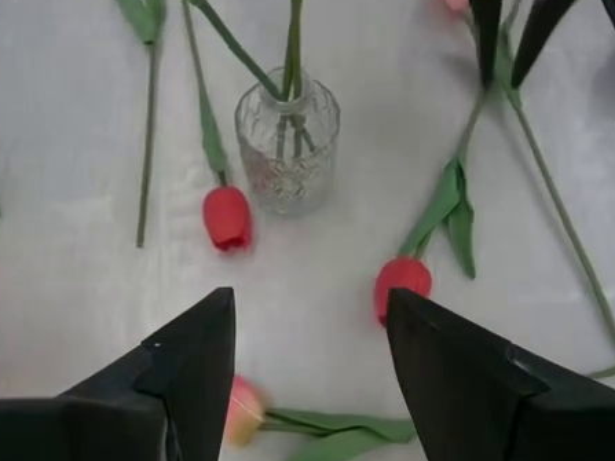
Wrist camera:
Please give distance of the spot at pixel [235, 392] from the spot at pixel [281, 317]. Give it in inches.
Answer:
2.6
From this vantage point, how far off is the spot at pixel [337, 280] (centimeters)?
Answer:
30.9
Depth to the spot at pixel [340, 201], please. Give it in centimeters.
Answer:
33.2
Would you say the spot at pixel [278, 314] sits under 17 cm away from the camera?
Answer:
No.
